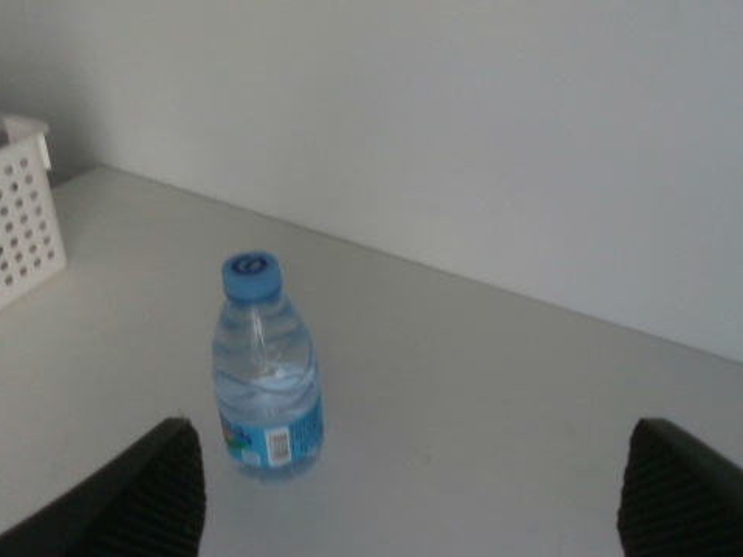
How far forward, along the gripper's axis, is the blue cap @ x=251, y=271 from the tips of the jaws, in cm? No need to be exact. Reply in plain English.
Along where the gripper points, the separation between its tips and the blue cap @ x=251, y=271 is 25 cm.
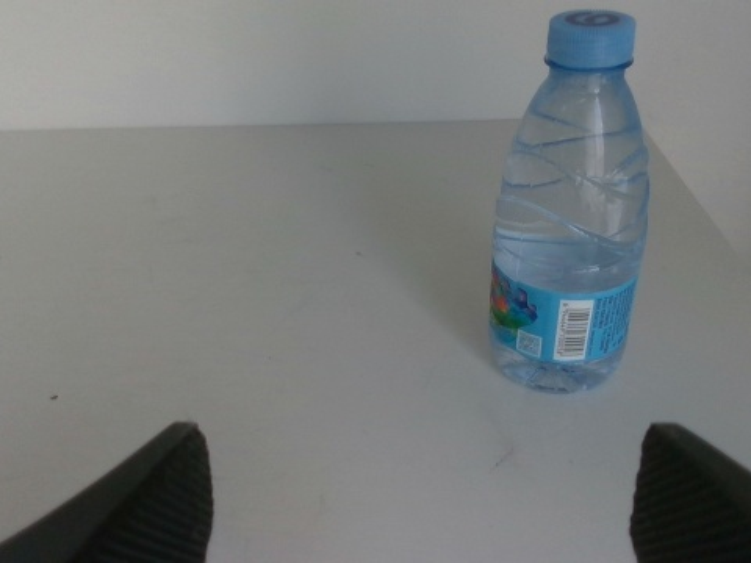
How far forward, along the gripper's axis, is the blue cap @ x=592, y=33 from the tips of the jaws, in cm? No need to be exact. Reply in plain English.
Along where the gripper points, the separation between its tips and the blue cap @ x=592, y=33 is 17 cm.
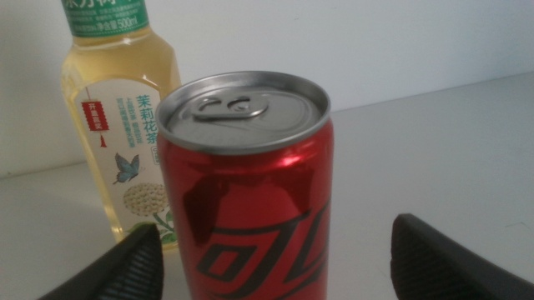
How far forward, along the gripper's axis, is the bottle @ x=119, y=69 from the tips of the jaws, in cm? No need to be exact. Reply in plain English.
Along where the gripper points, the separation between its tips and the bottle @ x=119, y=69 is 9 cm.
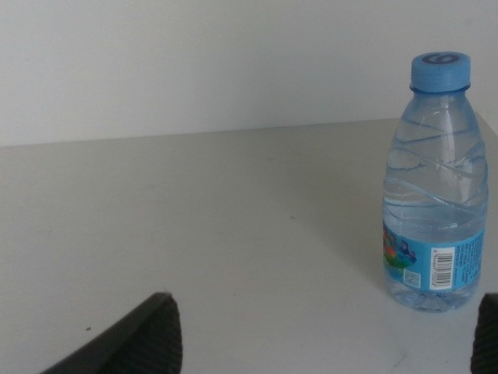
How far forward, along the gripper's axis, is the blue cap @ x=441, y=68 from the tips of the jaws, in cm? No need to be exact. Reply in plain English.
Along where the gripper points, the separation between its tips and the blue cap @ x=441, y=68 is 17 cm.
